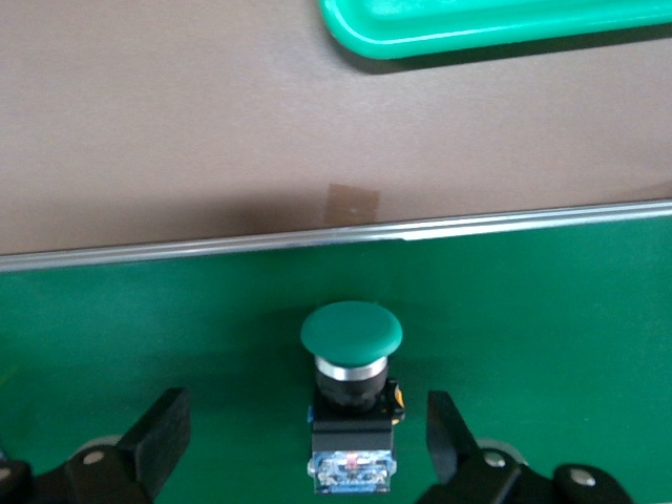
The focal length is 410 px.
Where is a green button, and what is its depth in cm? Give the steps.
Position in the image: (351, 333)
Endpoints: (301, 334), (401, 334)
Apparent size = 401 - 301 = 100 px
True size ~ 3.9 cm
Depth = focal length * true size / apparent size = 410 * 3.9 / 100 = 16.0 cm
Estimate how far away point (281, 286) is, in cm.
17.2
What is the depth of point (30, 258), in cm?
17.3
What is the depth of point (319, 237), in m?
0.170
